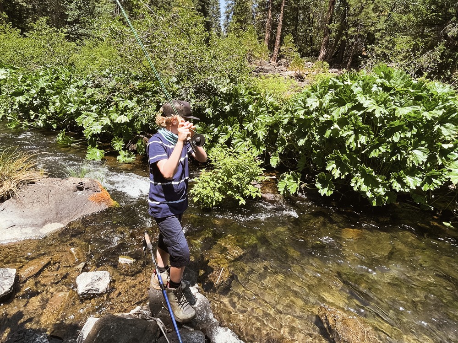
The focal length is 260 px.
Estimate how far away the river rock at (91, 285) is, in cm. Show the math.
Opposite edges: (75, 282), (110, 282)
Real span ≈ 37.6 cm
Apparent span = 110 - 75 = 35 px
Depth = focal length * real span / apparent span = 260 * 37.6 / 35 = 279.3 cm
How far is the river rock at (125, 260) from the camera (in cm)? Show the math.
Opposite edges: (118, 258), (135, 260)
Real span ≈ 21.6 cm
Apparent span = sqrt((135 - 118)^2 + (260 - 258)^2) = 17 px
Depth = focal length * real span / apparent span = 260 * 21.6 / 17 = 330.4 cm
